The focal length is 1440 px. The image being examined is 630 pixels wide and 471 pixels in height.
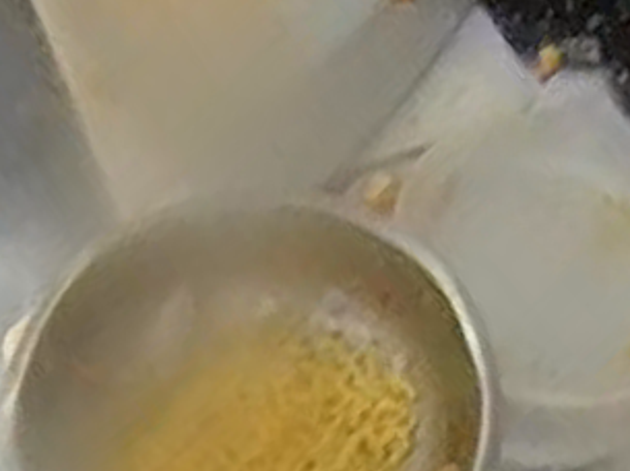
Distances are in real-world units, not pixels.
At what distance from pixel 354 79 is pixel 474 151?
8.0 cm

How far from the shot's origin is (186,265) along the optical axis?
65.9 cm

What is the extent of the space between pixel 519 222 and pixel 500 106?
0.224ft

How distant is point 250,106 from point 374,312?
0.155 meters

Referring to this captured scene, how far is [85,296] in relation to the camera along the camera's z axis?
2.105 feet

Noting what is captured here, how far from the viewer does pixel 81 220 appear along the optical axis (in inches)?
28.66

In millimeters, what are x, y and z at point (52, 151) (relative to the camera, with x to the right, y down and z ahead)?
(-138, -44, 750)

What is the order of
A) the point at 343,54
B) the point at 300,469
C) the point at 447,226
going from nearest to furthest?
1. the point at 300,469
2. the point at 447,226
3. the point at 343,54

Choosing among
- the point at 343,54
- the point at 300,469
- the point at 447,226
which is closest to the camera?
the point at 300,469

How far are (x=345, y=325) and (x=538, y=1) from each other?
23.2cm

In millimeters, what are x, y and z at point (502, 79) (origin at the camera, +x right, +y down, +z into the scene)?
(98, -81, 750)

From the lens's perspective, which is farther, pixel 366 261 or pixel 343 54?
pixel 343 54

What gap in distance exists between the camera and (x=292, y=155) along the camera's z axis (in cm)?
73.8

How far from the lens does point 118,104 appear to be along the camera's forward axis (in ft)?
2.515

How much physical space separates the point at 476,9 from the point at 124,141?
203 millimetres

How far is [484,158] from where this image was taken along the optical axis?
73.3 centimetres

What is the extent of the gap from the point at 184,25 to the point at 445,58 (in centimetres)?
14.6

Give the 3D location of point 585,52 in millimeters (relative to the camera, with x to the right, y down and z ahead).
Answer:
(151, -102, 799)

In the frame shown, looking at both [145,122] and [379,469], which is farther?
[145,122]

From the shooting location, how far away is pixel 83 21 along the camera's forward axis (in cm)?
79.1

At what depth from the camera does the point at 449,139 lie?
0.726 meters

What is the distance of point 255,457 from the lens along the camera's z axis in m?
0.637

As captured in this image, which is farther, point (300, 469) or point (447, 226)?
point (447, 226)
